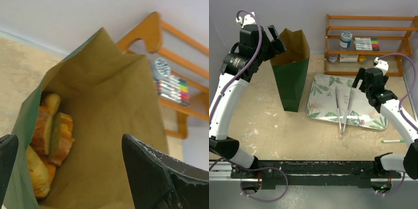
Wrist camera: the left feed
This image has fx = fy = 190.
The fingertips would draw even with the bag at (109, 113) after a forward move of 4.5 inches.
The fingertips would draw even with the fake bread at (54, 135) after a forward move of 5.2 inches.
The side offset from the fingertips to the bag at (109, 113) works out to 2.3 inches right.
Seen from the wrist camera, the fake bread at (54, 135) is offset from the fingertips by 1.7 inches left.
